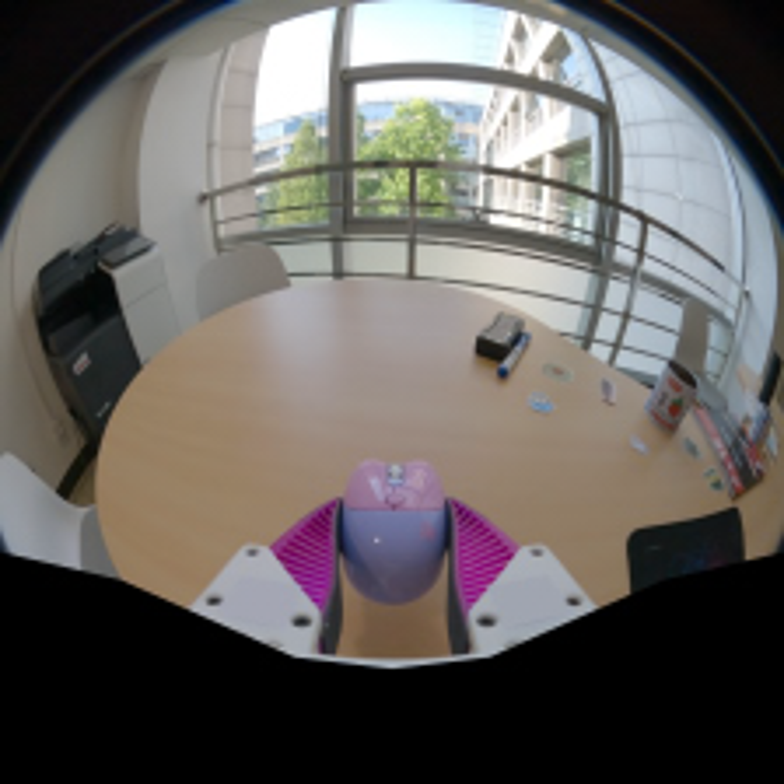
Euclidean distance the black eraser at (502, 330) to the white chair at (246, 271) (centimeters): 95.6
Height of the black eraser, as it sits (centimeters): 3.4
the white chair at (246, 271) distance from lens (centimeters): 98.3
